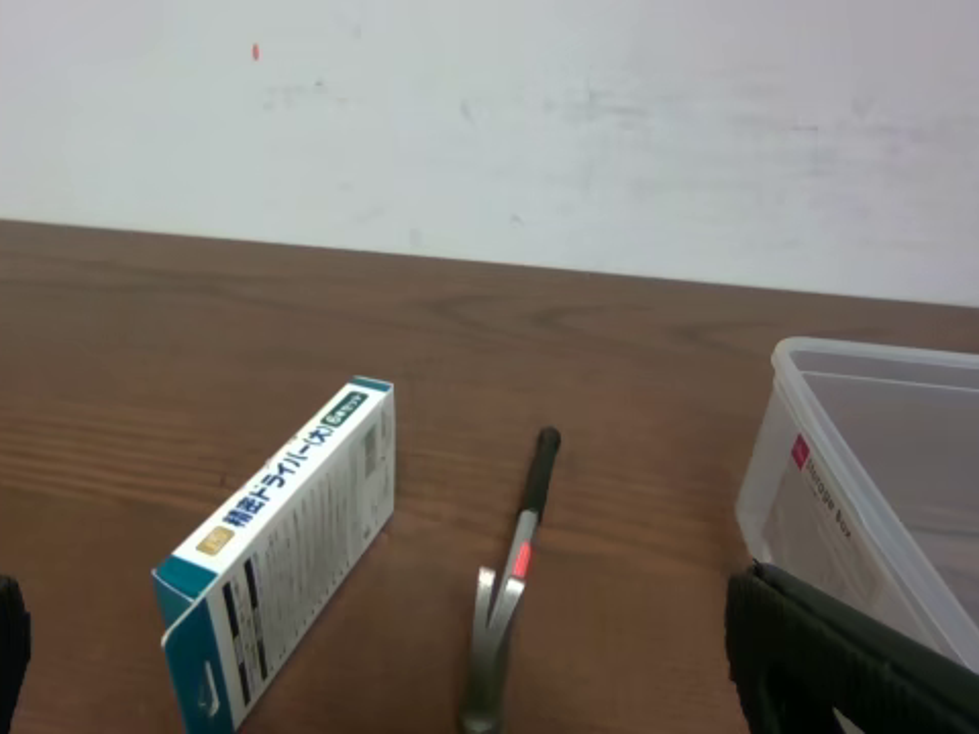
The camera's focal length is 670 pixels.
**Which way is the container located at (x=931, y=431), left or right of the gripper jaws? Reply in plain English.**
The answer is right.

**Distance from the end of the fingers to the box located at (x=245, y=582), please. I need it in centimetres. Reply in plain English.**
Around 14.2 cm to the box located at (x=245, y=582).

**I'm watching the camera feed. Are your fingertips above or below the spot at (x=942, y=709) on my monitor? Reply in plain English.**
In the photo, the fingertips are above the spot at (x=942, y=709).

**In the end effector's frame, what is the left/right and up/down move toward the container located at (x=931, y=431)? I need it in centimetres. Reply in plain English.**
Move the gripper 25.0 cm right and 8.9 cm down.

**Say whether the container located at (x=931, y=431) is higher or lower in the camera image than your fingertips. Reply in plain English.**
The container located at (x=931, y=431) is higher in the camera image.

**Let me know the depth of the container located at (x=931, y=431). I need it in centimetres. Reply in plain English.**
30.6 cm.

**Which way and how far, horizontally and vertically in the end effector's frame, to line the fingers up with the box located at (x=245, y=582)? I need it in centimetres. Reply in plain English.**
The alignment correction needed for the box located at (x=245, y=582) in the tool frame is 5.0 cm left and 9.1 cm down.

